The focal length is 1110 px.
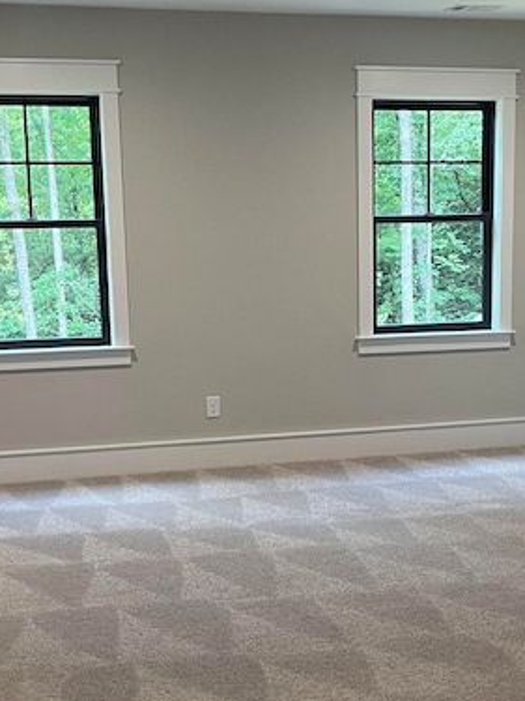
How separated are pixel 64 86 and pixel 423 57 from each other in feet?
7.15

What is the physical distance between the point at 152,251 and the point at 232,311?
0.60 meters

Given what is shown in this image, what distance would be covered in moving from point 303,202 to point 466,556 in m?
2.77

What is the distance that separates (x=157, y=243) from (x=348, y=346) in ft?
4.40

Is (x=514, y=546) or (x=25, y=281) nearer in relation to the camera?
(x=514, y=546)

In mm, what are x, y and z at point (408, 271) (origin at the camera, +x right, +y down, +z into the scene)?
(939, -497, 7192)

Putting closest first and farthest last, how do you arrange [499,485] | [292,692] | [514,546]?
1. [292,692]
2. [514,546]
3. [499,485]

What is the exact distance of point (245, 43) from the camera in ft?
22.1

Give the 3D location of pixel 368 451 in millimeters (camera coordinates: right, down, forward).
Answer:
(684, 650, 7096)

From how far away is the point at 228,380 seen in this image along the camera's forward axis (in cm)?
687

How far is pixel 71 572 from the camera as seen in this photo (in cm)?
482

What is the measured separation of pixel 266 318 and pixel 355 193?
0.95 m

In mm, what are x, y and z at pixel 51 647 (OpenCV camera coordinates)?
(-752, 1060, 3940)

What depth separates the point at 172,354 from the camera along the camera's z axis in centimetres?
679

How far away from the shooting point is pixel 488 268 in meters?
7.27

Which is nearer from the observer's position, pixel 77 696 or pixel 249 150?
pixel 77 696

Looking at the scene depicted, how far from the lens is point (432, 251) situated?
7.21 m

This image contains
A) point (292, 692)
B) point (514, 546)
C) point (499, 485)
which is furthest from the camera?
point (499, 485)

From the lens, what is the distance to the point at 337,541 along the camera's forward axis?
16.9ft

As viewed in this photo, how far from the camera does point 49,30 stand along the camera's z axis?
21.3ft

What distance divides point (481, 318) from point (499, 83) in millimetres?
1475

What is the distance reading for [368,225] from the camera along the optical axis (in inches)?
274
